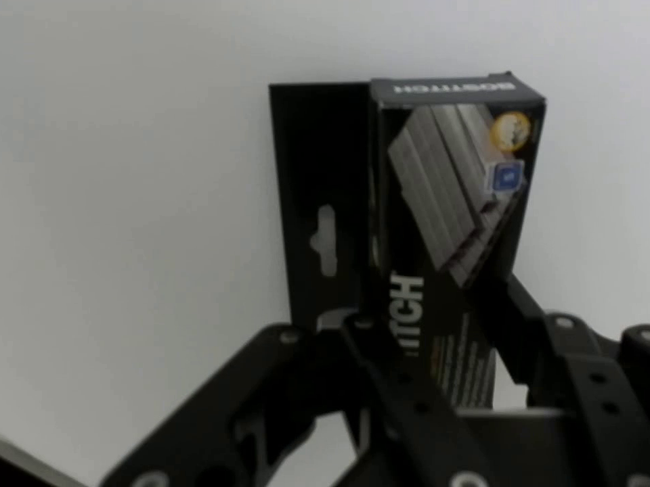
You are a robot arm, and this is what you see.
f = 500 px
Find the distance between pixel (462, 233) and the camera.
About 5.4 inches from the camera.
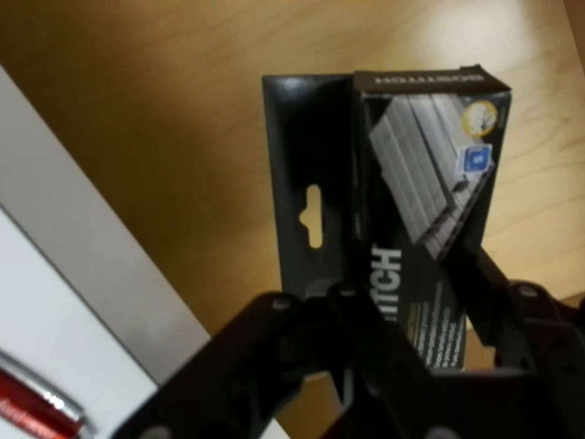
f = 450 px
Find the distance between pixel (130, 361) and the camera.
About 6.3 inches from the camera.
